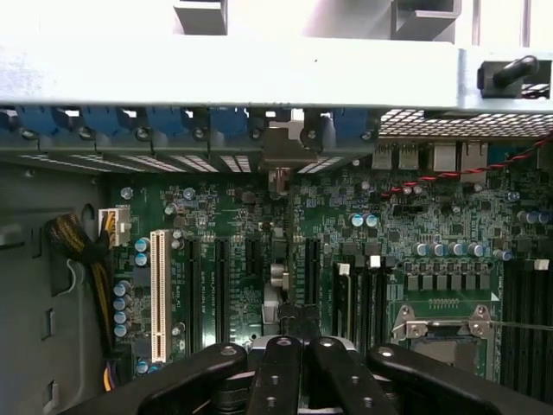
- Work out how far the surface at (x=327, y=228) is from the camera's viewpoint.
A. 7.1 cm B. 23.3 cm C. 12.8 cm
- B.
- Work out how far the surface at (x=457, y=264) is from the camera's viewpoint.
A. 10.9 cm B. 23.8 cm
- B.
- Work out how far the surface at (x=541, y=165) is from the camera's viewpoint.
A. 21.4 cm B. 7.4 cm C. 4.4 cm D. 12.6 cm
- A.
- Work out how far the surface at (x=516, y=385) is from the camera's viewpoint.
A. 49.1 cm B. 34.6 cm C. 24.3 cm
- C.
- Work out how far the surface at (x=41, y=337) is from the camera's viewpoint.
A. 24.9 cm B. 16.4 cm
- B.
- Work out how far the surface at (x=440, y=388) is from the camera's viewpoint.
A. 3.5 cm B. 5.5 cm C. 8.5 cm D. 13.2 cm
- C.
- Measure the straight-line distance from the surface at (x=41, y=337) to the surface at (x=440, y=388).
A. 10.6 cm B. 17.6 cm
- B.
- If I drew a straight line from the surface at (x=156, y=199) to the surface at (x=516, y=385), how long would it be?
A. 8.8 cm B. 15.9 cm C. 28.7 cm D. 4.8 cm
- C.
